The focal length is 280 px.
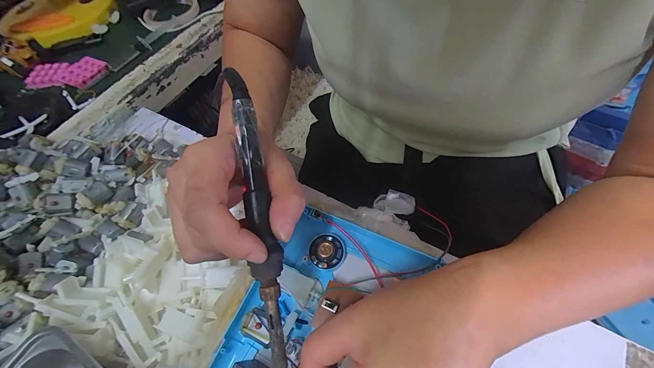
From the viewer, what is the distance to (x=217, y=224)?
5.68 inches

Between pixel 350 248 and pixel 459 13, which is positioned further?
pixel 350 248

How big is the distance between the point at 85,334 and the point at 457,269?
28.7cm

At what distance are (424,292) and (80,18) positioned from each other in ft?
2.36

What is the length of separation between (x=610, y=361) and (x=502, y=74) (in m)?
0.24

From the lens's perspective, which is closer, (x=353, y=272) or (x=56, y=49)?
(x=353, y=272)

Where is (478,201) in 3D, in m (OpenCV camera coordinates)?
(0.201, 0.024, 0.375)

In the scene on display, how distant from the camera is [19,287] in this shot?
24.5 centimetres

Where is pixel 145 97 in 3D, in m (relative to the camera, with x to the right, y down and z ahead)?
(-0.265, -0.125, 0.411)

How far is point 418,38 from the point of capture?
0.20 metres

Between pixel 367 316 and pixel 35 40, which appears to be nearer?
pixel 367 316

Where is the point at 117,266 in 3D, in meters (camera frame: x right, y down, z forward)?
(-0.188, 0.074, 0.252)

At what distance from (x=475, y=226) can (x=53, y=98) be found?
619 mm

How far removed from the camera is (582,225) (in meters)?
0.18

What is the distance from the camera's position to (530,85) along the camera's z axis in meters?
0.20

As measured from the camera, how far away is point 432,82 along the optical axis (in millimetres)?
222

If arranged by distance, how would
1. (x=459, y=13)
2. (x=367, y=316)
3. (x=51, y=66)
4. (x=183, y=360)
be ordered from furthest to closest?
(x=51, y=66), (x=183, y=360), (x=459, y=13), (x=367, y=316)

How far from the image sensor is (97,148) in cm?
32.8

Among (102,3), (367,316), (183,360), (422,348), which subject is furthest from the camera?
(102,3)

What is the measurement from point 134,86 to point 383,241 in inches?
15.89

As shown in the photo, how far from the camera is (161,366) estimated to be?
22.3 cm

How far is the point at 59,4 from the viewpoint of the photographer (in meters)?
0.56

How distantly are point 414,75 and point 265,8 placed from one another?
209mm
